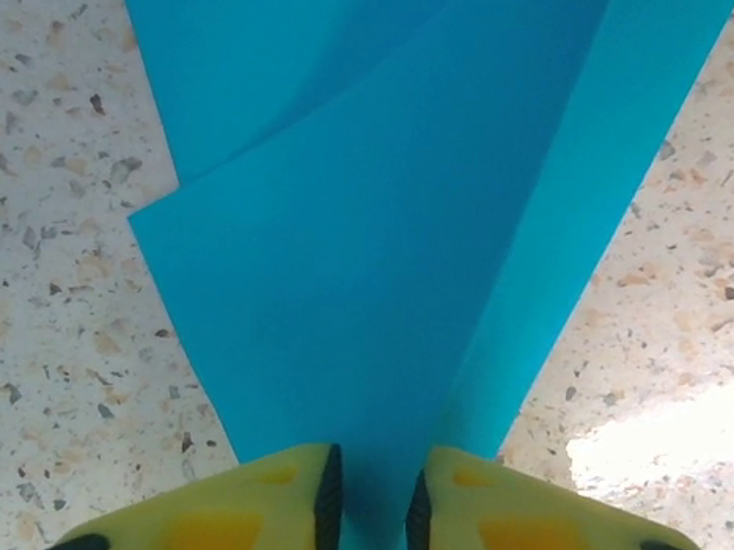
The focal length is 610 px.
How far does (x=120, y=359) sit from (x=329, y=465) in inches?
1.79

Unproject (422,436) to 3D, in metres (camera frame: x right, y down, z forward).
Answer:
(0.009, 0.027, 0.103)

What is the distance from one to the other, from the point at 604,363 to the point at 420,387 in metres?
0.03

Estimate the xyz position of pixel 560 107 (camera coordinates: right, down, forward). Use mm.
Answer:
(31, -27, 96)

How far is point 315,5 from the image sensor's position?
0.10 metres

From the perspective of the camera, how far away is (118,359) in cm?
10.6

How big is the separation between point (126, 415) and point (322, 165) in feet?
0.18

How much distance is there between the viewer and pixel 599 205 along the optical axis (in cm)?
9.8

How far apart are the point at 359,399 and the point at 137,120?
2.37 inches

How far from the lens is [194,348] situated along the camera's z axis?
0.10 meters

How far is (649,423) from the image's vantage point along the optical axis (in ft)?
0.33

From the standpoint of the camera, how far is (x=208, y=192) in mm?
102

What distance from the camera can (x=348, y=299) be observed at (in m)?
0.10

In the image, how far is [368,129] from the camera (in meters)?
0.10

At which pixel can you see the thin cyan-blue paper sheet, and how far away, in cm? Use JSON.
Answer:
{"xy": [381, 187], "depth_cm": 9.9}
